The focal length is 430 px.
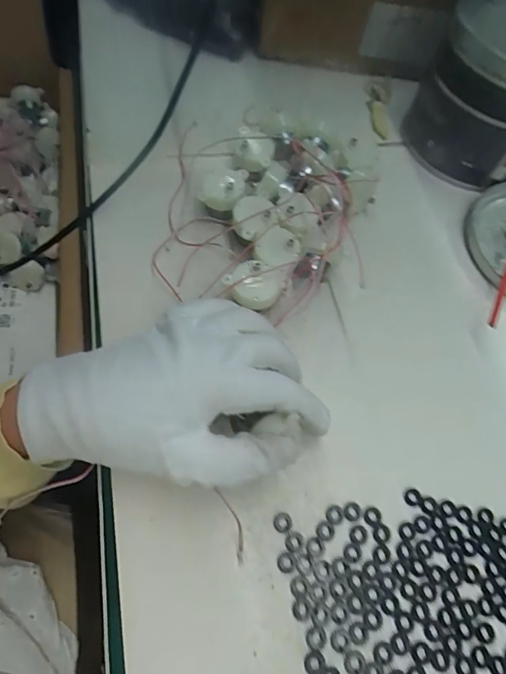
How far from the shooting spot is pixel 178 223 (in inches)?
12.57

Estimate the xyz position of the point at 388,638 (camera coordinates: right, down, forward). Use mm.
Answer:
(70, 155, 222)

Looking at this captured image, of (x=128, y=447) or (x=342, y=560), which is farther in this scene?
(x=342, y=560)

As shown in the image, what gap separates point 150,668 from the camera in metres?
0.208

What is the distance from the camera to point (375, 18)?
0.399m

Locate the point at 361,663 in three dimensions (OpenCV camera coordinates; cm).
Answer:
(5.4, 16.3, 21.6)

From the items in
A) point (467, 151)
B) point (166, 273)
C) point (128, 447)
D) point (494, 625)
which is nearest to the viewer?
point (128, 447)

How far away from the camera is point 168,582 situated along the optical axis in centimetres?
22.1

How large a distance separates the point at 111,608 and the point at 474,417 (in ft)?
0.785

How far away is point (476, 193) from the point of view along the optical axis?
0.372m

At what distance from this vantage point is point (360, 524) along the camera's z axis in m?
0.246

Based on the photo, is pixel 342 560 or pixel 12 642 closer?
pixel 342 560

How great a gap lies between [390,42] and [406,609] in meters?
0.487

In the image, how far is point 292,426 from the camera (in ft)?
0.767

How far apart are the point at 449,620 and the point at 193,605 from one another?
135mm

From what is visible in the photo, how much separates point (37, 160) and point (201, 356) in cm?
39.9

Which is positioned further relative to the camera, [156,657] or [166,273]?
[166,273]

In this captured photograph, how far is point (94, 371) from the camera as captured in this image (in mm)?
228

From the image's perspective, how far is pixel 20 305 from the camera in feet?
1.462

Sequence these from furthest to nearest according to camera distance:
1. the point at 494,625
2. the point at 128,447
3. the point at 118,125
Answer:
the point at 118,125, the point at 494,625, the point at 128,447

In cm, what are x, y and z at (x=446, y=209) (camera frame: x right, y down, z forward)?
(16.4, -10.8, 36.5)

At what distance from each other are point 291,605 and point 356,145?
0.332 m

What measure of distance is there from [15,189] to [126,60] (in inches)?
7.55
